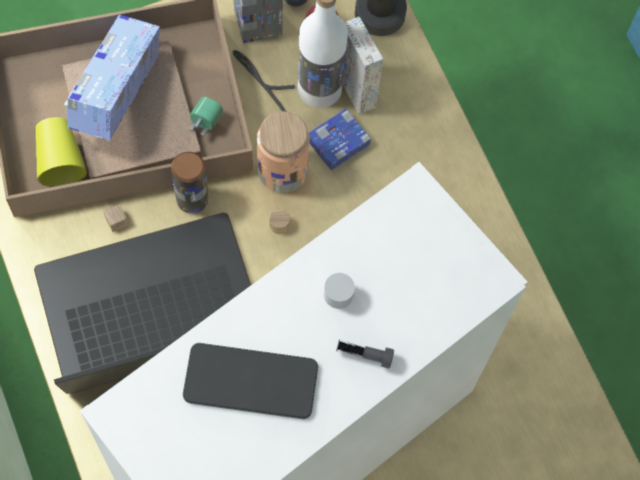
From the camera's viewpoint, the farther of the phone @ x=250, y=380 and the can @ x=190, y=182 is the can.
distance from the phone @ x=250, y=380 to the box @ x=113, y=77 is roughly 0.74 meters
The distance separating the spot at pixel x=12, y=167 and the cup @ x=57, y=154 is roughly 0.12 meters.
